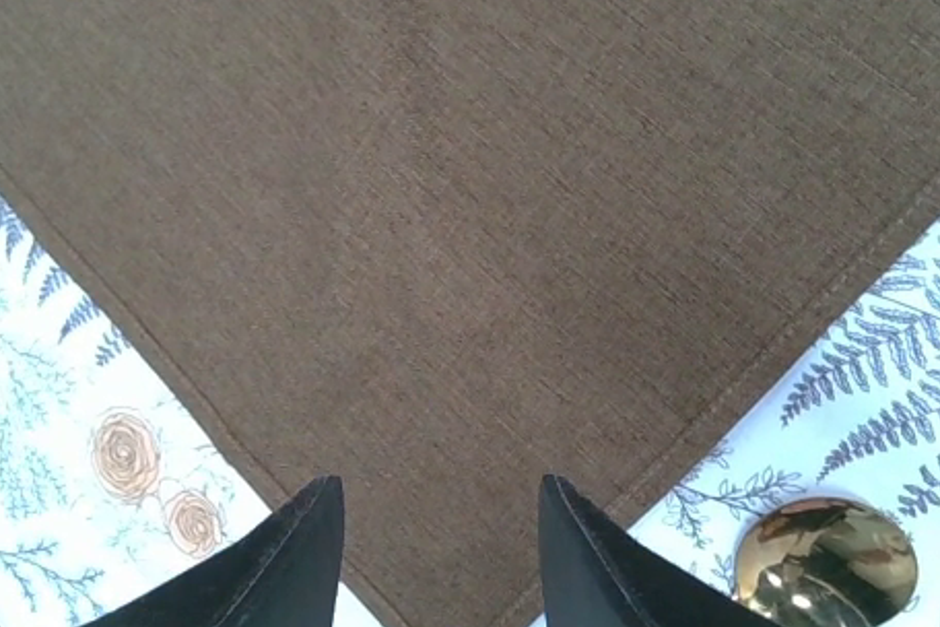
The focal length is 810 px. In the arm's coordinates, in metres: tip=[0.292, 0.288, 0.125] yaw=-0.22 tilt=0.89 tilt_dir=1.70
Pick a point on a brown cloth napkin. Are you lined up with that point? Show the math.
Brown cloth napkin: pixel (466, 194)
Where the gripper would land if it went straight down: (579, 434)
Gap right in the picture ≈ -0.036 m
Gap up in the picture ≈ 0.074 m
Picture right, in the arm's axes = (cos(yaw), sin(yaw)) = (cos(-0.22), sin(-0.22)) = (0.976, -0.218)
Picture up, in the arm's axes = (-sin(yaw), cos(yaw)) = (0.218, 0.976)
Move = gap right × picture right + gap up × picture up = -0.036 × (0.976, -0.218) + 0.074 × (0.218, 0.976) = (-0.019, 0.080) m
New position = tip + move = (0.292, 0.288) + (-0.019, 0.080) = (0.273, 0.368) m
Distance to move = √((-0.019)² + 0.080²) = 0.082 m
Lined up (within 0.02 m)? 0.082 ≥ 0.02, so no
